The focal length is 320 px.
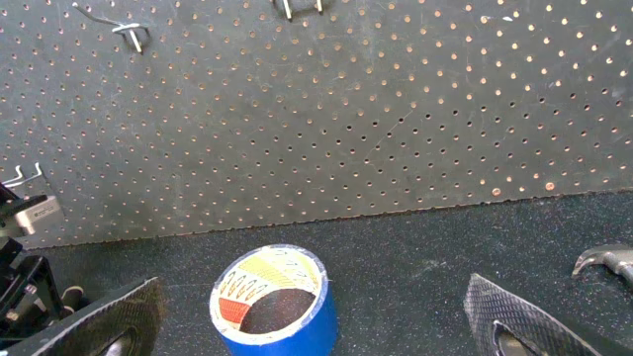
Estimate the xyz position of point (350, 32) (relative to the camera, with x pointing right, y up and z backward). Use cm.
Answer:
(3.2, 13.3, -28.8)

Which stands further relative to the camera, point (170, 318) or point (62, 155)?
point (62, 155)

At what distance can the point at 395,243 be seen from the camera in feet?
1.044

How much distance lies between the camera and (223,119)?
1.104ft

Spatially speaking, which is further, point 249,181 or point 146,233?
point 146,233

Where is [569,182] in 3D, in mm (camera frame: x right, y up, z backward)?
(253, -1, -320)

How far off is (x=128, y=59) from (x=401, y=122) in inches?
11.01

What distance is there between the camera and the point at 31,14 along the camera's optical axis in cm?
31.8

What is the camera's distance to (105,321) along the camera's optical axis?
0.072 m

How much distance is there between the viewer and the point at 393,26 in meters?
0.282

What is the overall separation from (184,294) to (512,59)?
37.3cm

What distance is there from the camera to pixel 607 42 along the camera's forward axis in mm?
269

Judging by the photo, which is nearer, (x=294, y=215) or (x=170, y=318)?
(x=170, y=318)

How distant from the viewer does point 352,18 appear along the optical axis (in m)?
0.284

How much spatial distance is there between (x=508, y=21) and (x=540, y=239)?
0.192 meters

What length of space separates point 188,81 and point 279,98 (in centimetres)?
9.4

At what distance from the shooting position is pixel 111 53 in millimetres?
324

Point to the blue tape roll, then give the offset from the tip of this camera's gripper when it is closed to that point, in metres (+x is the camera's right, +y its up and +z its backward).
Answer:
[275, 296], offset (-0.036, -0.073, -0.193)
